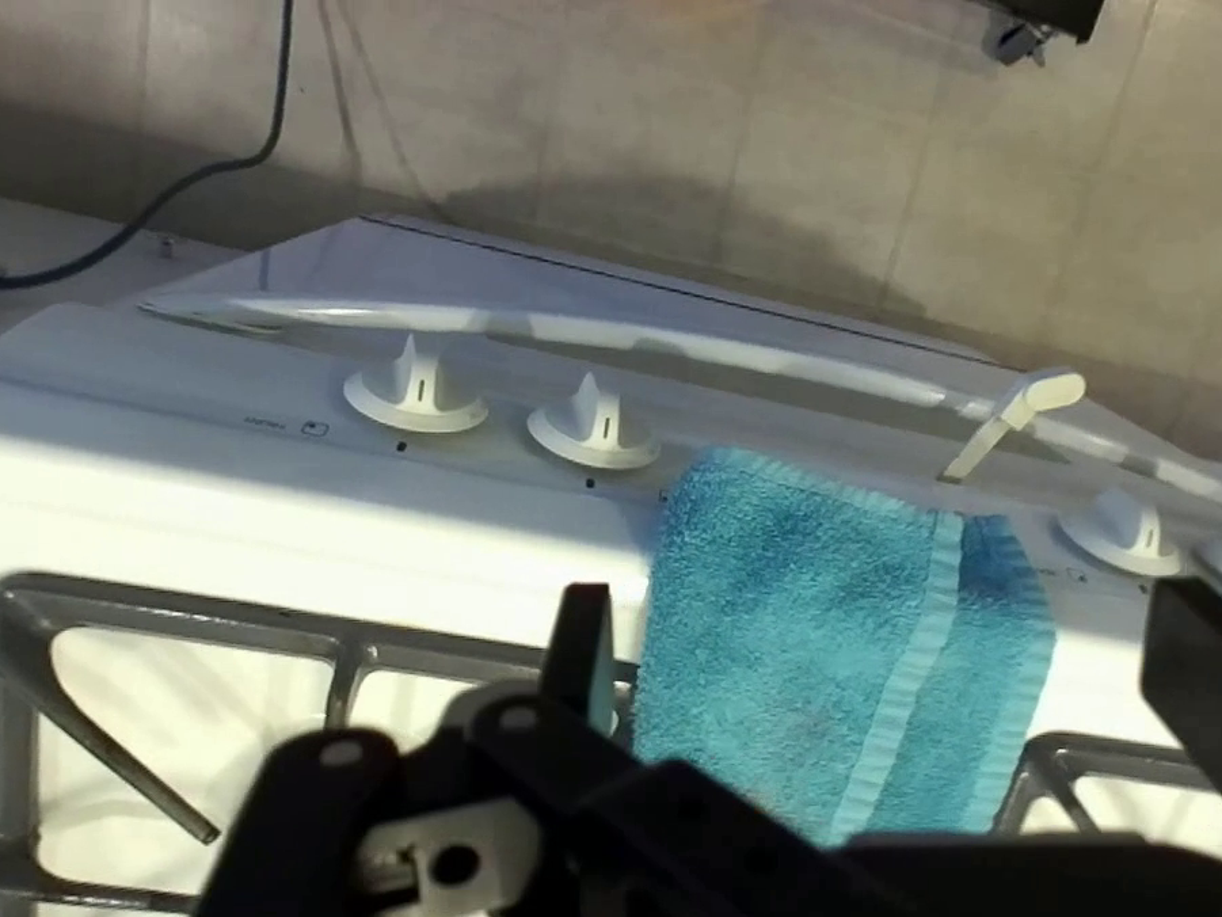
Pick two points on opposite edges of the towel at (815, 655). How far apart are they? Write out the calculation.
Real size ≈ 16.2 cm
Edge pixels: (647, 613), (1032, 711)
Apparent size = √((1032 - 647)² + (711 - 613)²) = 397 px
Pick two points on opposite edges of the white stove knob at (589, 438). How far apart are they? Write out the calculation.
Real size ≈ 3.2 cm
Edge pixels: (566, 458), (624, 410)
Apparent size = √((624 - 566)² + (458 - 410)²) = 75 px
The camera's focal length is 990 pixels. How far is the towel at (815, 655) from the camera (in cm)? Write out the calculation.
Distance from the camera = focal length × real size / apparent size = 990 × 16.2 / 397 = 40.4 cm
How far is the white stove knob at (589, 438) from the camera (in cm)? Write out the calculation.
Distance from the camera = focal length × real size / apparent size = 990 × 3.2 / 75 = 42.2 cm
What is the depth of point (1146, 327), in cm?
133.7
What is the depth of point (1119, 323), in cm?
133.2
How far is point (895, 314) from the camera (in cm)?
131.4
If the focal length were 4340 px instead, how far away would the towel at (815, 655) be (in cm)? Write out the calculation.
Distance from the camera = focal length × real size / apparent size = 4340 × 16.2 / 397 = 177.1 cm
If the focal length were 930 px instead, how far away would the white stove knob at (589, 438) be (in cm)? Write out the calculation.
Distance from the camera = focal length × real size / apparent size = 930 × 3.2 / 75 = 39.7 cm
